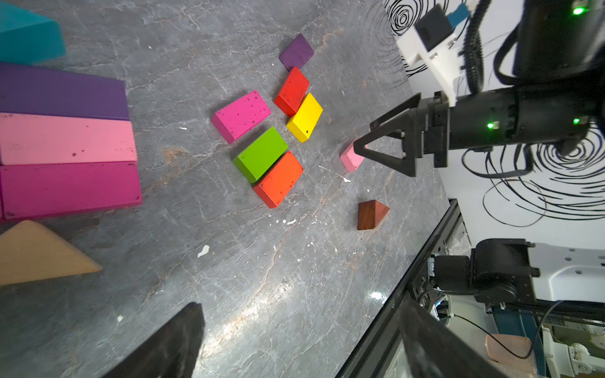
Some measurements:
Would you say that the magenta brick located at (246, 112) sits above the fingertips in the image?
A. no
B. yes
B. yes

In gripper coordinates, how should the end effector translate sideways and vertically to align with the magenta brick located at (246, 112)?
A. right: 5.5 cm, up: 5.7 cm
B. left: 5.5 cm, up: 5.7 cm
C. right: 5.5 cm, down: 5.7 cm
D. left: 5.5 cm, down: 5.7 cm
B. left: 5.5 cm, up: 5.7 cm

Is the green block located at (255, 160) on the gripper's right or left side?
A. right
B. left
B. left

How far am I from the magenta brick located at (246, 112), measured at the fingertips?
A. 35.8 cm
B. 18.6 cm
B. 18.6 cm

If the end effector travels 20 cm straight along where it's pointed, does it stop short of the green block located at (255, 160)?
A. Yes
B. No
B. No

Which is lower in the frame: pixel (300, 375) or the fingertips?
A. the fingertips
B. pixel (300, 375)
B. pixel (300, 375)

